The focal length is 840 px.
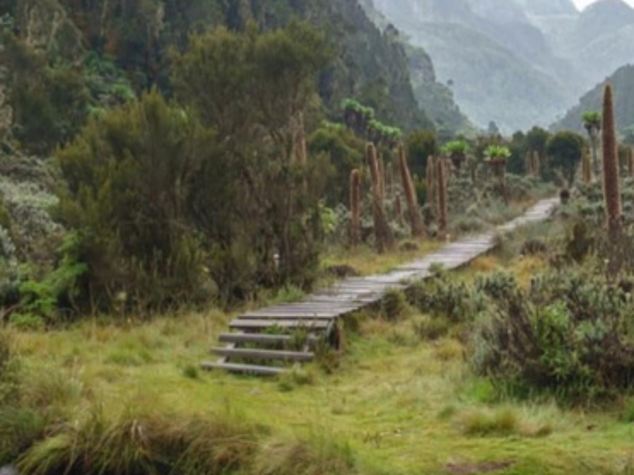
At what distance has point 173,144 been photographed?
13007 mm

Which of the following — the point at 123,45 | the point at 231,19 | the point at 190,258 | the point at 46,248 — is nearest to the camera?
the point at 190,258

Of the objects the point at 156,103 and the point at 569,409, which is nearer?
the point at 569,409

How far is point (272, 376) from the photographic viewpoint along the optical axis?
942cm

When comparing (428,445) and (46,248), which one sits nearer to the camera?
(428,445)

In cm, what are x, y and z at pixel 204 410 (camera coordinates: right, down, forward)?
(-94, 143, 698)

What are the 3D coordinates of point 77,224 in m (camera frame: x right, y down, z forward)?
(-3.56, -0.19, 12.38)

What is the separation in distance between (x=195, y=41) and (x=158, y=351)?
6.13 m

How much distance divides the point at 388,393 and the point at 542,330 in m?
1.64

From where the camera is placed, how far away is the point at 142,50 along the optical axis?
6538 cm

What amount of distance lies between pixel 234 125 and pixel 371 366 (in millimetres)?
5593

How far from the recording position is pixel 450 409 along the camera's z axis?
25.3 ft

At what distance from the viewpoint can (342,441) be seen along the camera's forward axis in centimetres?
629

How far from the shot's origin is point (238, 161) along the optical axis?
13.6 metres

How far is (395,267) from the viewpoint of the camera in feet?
63.4

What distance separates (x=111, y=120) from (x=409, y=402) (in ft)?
24.3

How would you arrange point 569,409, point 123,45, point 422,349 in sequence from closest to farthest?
point 569,409 < point 422,349 < point 123,45

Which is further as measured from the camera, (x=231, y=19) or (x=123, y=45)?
(x=231, y=19)

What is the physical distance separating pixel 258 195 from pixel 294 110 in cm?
206

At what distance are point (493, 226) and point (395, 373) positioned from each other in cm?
2612

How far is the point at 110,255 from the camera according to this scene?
1224 centimetres

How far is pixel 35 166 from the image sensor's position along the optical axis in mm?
38388

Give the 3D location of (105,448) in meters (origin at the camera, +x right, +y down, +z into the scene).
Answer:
(-1.71, 1.69, 6.74)
